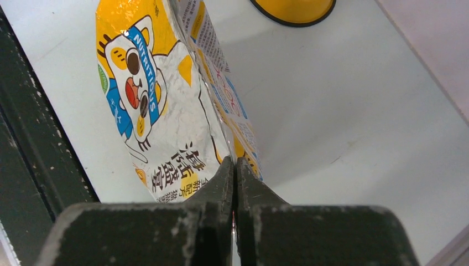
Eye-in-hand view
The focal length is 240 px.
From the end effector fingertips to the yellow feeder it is 44.8 cm.
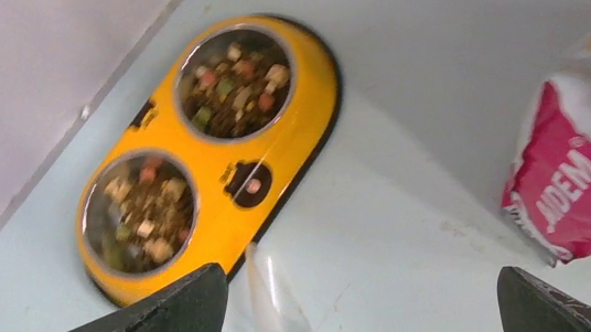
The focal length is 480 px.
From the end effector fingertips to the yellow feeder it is 38.5 cm.
